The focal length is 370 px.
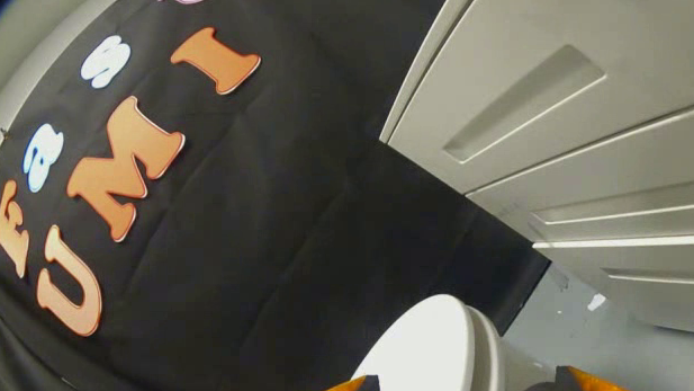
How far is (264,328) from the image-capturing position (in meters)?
1.00

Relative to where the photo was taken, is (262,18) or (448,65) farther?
(262,18)

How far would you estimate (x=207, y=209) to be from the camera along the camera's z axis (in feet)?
3.42

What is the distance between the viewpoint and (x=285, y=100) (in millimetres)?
1133

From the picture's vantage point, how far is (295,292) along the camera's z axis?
3.362 feet

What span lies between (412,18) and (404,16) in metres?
0.03

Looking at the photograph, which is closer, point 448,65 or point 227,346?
point 448,65

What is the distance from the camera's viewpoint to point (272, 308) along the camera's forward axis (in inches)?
39.72

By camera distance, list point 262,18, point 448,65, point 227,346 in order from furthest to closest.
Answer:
point 262,18
point 227,346
point 448,65

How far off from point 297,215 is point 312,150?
0.22 meters

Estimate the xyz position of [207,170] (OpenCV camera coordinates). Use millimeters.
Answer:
(-429, -92, 1065)

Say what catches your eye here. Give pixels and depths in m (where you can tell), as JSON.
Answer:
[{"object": "black cloth wall", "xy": [242, 187], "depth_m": 1.066}, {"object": "grey cabinet", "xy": [634, 153]}]

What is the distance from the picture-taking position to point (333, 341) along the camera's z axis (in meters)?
1.01

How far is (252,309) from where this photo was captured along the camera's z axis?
1.00 meters

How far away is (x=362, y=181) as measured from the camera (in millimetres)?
1103

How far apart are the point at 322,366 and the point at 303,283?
0.957ft

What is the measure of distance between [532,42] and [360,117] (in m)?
0.99

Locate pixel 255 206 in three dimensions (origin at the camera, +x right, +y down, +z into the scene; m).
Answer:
(-0.269, 0.031, 1.060)
